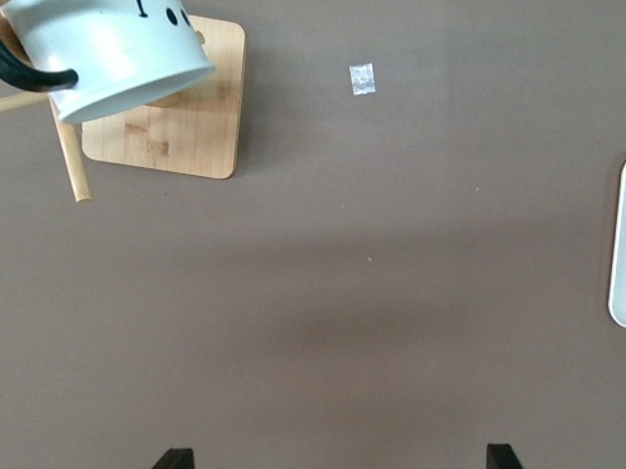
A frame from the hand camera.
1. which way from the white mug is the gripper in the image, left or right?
right
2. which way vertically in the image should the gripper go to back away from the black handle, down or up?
down
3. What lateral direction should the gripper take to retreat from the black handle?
right
